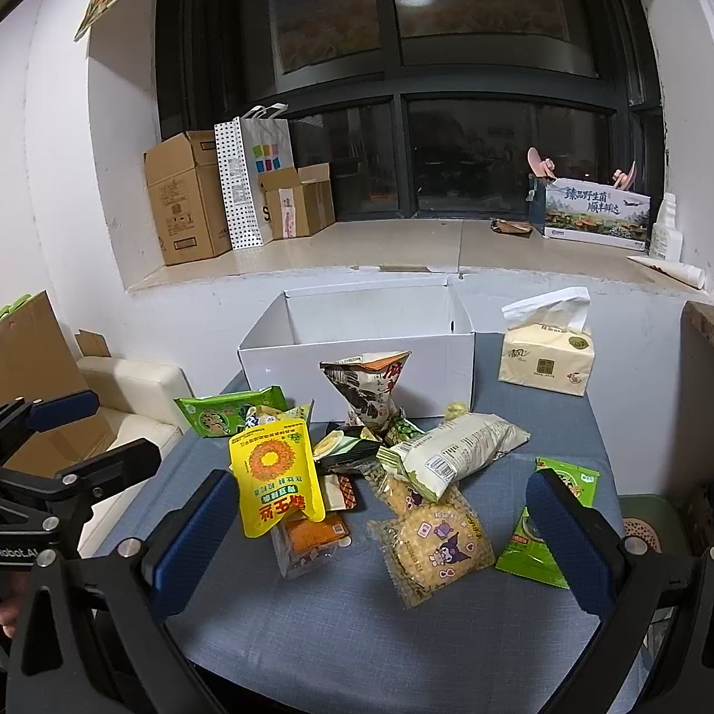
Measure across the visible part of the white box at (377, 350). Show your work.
Actual size ≈ 28.2 cm
Opposite edges: (242, 365), (473, 341)
Apparent size = sqrt((473 - 242)^2 + (365 - 341)^2) = 232 px
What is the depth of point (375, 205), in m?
1.063
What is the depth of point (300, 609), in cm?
24.7
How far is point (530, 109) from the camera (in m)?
0.751
